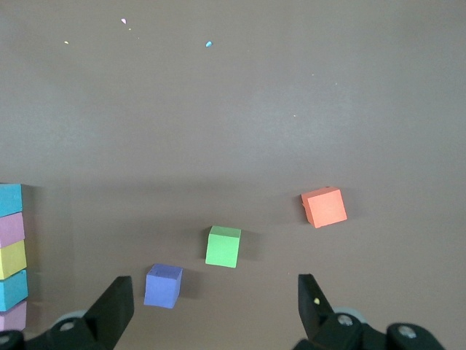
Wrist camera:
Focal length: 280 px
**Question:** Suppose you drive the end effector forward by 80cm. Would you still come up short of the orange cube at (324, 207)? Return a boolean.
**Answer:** false

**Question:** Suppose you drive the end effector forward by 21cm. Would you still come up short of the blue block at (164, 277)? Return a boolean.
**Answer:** true

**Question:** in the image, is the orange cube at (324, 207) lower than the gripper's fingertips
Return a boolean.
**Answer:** false

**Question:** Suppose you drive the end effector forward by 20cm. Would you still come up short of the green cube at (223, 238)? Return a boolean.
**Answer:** true

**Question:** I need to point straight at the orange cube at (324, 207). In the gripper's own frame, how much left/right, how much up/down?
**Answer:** 17.8cm to the right, then 3.8cm down

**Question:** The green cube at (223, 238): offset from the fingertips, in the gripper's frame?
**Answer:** 0.6cm to the left, then 10.0cm down, then 35.8cm forward

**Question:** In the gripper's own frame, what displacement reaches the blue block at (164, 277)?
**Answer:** 12.2cm to the left, then 17.9cm down, then 36.3cm forward

